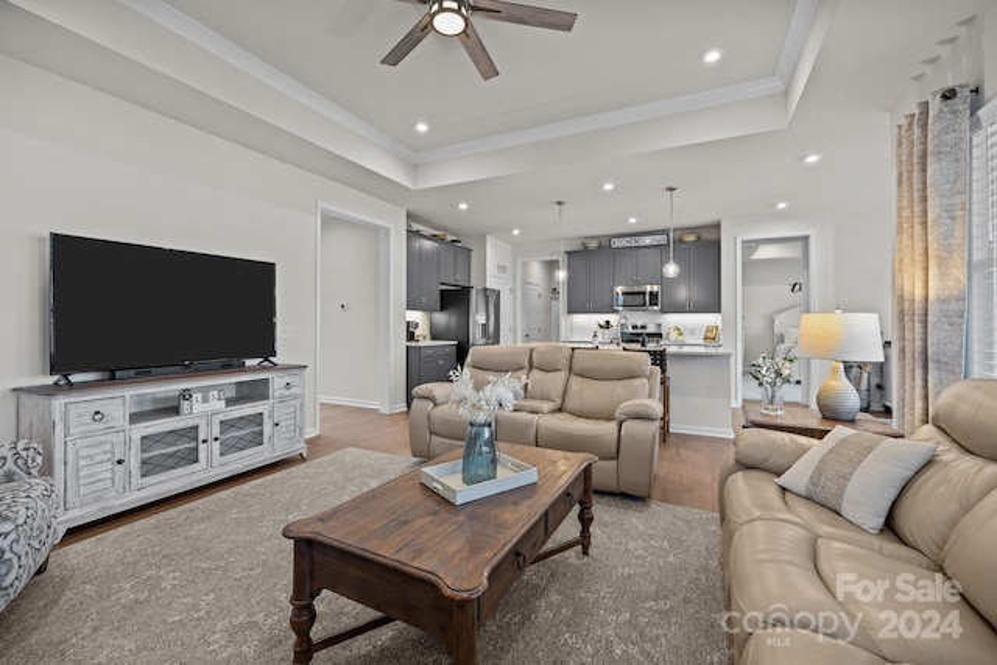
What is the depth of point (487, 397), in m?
1.84
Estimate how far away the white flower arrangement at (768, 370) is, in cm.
268.6
